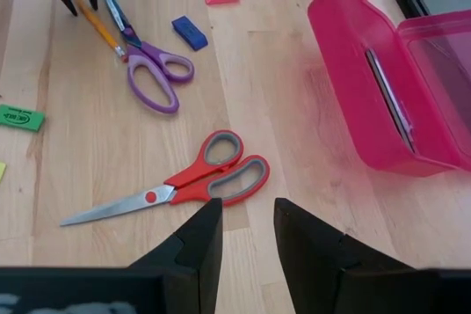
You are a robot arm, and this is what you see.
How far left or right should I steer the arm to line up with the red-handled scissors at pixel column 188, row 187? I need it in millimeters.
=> Left: 40 millimeters.
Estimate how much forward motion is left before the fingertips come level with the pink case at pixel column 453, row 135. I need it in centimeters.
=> About 22.6 centimeters.
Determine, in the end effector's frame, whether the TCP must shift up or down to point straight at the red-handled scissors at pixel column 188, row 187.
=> Down.
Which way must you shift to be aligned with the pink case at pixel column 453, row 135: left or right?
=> Right.
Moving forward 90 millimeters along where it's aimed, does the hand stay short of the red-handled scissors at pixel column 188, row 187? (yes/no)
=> Yes.
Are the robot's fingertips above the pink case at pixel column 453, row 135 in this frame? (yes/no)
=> No.
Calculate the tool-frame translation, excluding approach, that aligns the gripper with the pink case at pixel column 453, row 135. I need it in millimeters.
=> Right: 265 millimeters, down: 33 millimeters.
